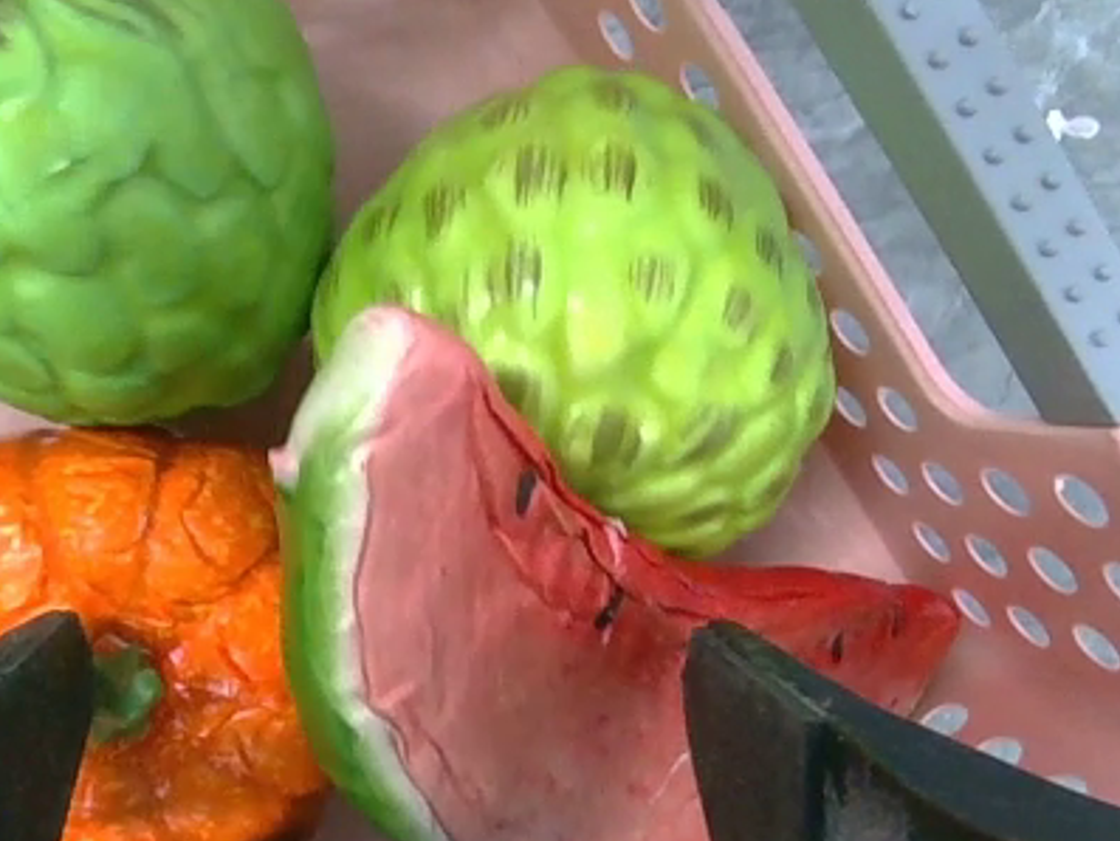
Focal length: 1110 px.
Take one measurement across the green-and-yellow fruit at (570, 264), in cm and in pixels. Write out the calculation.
Actual size ≈ 6.6 cm
Edges: (399, 169), (831, 409)
Apparent size = √((831 - 399)² + (409 - 169)²) = 494 px
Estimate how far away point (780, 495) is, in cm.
14.9
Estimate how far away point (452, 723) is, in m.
0.12
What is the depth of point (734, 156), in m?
0.14
